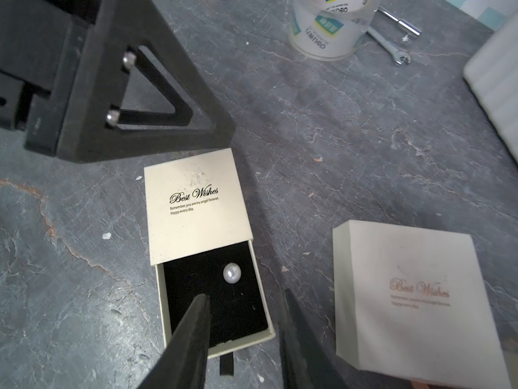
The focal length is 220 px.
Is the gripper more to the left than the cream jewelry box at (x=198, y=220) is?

Nope

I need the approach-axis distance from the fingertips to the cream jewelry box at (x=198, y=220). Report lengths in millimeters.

82mm

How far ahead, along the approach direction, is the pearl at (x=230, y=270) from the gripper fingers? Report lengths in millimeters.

66mm

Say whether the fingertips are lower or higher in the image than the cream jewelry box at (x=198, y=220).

Lower

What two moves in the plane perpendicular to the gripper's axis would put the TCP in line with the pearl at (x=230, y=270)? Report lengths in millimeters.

Left: 8mm; down: 44mm

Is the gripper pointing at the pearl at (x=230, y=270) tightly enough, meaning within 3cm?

Nope

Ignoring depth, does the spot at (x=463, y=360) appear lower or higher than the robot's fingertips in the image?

Lower

